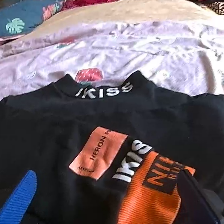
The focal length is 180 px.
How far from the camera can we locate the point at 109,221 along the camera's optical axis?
0.446ft

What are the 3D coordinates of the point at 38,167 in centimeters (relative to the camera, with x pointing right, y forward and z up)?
(-8.2, 18.7, -6.1)

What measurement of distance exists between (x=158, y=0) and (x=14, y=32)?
105.8cm

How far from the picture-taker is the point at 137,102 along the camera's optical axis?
0.269 meters

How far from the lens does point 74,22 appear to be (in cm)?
89.8

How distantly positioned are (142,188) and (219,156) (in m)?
0.092

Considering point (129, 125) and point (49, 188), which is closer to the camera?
point (49, 188)

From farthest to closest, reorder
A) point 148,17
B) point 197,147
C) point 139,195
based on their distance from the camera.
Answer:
point 148,17
point 197,147
point 139,195

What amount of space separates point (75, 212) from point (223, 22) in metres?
0.960

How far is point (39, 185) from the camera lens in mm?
170

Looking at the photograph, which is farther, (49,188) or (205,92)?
(205,92)

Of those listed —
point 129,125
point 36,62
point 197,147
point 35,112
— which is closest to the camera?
point 197,147

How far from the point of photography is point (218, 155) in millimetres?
170

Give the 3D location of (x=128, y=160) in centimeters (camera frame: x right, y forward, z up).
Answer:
(1.7, 18.4, -4.9)

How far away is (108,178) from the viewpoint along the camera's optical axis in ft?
0.567

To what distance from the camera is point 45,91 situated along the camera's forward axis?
316mm

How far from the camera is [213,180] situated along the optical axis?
0.153 meters

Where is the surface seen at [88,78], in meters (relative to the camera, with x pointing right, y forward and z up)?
(-0.047, 0.362, 0.068)

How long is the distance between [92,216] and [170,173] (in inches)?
3.26

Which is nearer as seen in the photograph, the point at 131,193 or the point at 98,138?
the point at 131,193

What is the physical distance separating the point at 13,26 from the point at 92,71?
0.784 m

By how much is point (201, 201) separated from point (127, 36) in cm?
52.9

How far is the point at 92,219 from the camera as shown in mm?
141
